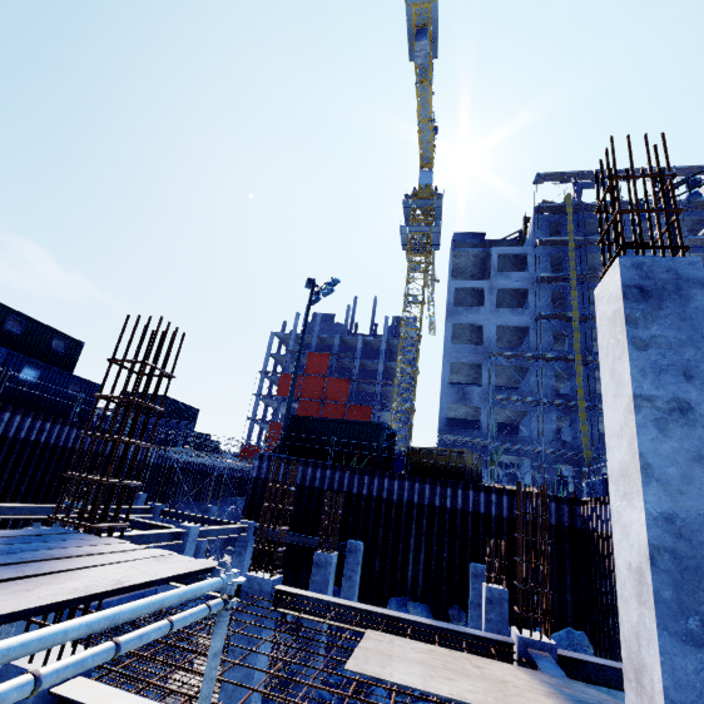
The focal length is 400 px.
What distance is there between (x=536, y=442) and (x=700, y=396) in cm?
3422

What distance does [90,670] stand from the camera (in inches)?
145

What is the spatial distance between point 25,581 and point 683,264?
4.79 m

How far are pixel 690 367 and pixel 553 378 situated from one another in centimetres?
3576

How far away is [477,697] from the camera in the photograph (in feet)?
14.6

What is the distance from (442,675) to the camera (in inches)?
192

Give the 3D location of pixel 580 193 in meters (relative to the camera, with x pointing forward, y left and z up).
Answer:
(41.60, -23.45, 16.31)

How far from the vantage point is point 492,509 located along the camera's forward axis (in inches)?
733

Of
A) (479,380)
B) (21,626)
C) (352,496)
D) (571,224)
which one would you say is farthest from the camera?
(479,380)

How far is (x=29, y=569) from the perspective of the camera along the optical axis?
1776 millimetres

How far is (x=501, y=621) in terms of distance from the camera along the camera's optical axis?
36.0 feet

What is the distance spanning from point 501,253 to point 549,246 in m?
4.41

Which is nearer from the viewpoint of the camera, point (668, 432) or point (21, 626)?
point (668, 432)

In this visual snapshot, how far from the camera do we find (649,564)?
2751 mm

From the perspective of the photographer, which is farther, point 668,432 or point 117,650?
point 668,432

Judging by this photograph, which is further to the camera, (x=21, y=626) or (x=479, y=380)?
(x=479, y=380)

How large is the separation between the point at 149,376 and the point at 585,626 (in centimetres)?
1985

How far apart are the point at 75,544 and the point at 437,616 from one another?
19143 mm

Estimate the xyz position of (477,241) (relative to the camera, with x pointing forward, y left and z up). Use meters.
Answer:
(46.66, -14.54, 12.87)

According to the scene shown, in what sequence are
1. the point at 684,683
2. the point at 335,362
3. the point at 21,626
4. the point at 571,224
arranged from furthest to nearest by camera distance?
the point at 335,362 → the point at 571,224 → the point at 21,626 → the point at 684,683

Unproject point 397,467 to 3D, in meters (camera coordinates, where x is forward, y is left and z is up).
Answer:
(32.17, -3.61, -9.21)

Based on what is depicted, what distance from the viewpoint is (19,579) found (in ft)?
5.45

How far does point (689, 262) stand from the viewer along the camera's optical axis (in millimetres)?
3414
